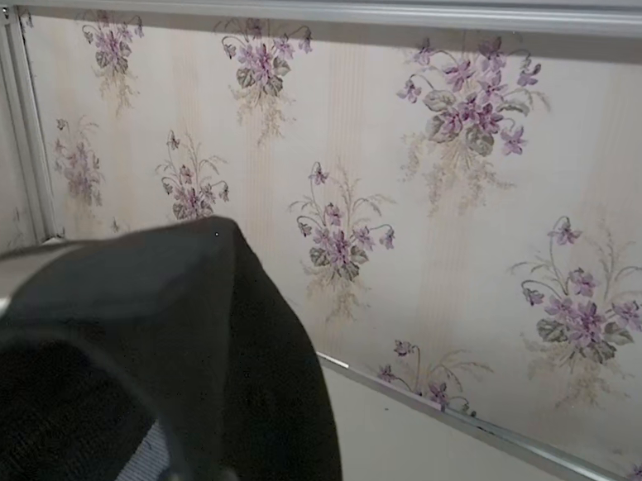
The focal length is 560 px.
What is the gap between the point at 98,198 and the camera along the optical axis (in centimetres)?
81.7

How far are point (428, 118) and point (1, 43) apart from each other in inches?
24.36

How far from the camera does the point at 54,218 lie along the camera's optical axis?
0.891 meters

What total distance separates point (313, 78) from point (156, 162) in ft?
0.874

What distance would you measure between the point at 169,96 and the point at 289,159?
18.2cm

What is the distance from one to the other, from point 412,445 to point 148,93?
0.486m

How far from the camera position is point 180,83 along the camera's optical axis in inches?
26.13

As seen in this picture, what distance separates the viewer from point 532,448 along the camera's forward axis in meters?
0.624

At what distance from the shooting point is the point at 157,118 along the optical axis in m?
0.703

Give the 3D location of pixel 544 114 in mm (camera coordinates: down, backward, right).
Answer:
(-102, -517, 178)

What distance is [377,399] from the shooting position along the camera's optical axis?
643mm

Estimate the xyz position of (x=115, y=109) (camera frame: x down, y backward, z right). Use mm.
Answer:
(-173, -729, -291)

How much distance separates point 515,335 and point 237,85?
375 millimetres

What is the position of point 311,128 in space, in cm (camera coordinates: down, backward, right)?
(-11.6, -61.6, -1.6)

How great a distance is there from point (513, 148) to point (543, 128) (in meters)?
0.028

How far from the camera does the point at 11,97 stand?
774 millimetres

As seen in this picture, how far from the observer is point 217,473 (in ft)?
0.267

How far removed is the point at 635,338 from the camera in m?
0.566
